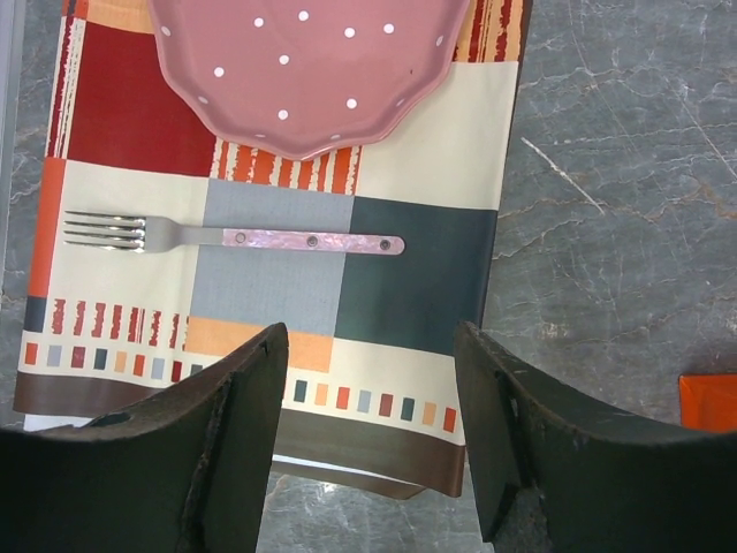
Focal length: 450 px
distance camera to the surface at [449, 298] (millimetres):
284
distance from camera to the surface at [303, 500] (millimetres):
295
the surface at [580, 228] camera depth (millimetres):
281
